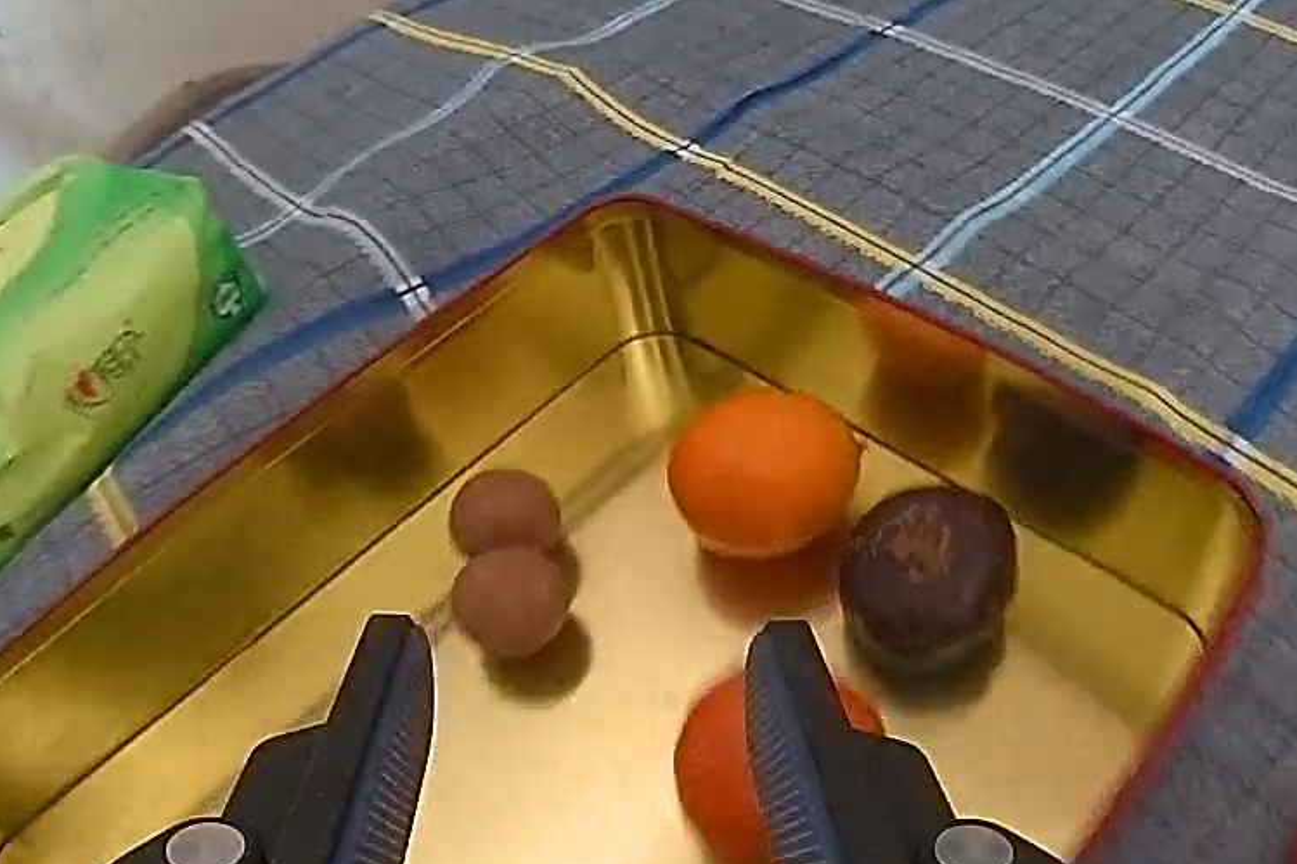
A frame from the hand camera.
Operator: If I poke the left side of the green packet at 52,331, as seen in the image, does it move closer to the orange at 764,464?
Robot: yes
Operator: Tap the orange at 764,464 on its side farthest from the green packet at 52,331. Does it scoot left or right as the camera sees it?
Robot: left
